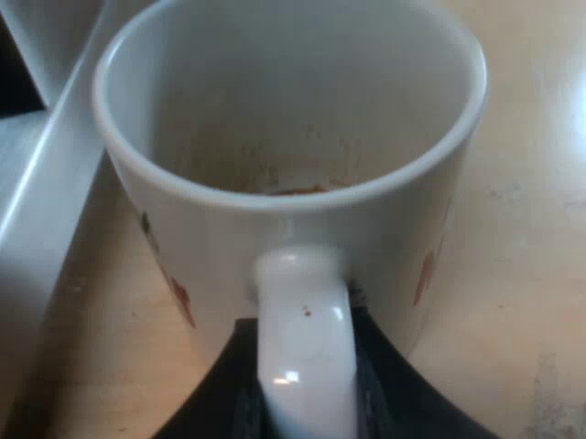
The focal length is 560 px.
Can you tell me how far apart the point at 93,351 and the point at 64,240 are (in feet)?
0.124

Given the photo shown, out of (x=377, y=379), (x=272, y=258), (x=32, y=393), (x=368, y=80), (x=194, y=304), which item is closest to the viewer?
(x=377, y=379)

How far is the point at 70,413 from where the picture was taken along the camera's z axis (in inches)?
6.82

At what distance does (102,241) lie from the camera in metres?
0.216

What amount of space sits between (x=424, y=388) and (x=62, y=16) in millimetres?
182

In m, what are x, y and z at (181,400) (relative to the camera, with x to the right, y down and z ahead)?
(-0.037, 0.053, 0.174)

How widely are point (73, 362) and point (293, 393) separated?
126 mm

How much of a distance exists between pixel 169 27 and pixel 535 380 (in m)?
0.144

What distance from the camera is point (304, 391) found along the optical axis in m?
0.084

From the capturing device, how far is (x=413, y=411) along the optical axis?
0.246ft

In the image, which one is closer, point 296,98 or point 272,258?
point 272,258

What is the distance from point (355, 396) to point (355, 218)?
1.27 inches

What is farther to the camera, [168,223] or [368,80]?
[368,80]

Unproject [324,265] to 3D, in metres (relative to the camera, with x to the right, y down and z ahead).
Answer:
(0.004, 0.007, 0.101)

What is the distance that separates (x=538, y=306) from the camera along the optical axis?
18.6 centimetres

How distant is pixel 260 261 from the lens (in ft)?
0.341

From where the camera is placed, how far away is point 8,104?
182mm

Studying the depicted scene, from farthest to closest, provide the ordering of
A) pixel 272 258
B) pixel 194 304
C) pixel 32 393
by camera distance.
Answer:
pixel 32 393
pixel 194 304
pixel 272 258

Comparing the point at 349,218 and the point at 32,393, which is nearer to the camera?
the point at 349,218

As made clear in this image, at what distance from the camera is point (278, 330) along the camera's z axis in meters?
0.091

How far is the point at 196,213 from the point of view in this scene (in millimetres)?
101

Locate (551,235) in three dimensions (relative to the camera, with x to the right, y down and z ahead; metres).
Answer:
(0.091, 0.002, 0.205)

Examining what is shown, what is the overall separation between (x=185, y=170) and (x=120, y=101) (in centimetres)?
3.6
